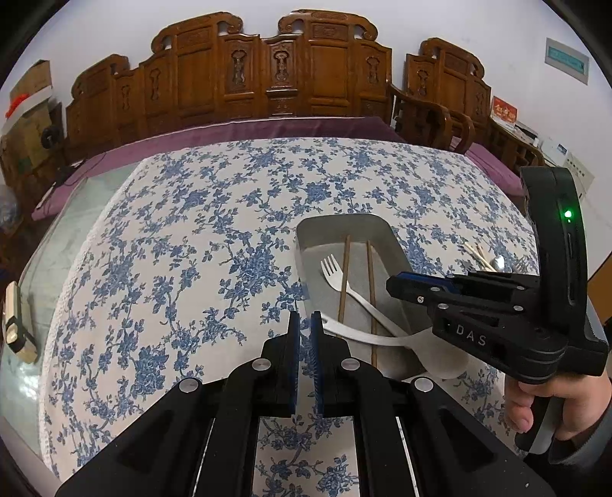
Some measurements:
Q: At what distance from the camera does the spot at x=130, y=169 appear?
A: 49.9 cm
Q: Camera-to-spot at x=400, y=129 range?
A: 94.7 cm
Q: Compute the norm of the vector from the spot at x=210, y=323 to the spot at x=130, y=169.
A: 56.9 cm
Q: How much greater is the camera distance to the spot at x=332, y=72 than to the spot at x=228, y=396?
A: 86.9 cm
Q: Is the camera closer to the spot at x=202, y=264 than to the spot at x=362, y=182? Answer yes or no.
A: Yes
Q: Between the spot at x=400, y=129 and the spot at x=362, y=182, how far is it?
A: 76.7 cm
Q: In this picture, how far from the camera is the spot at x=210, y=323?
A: 25.2 cm
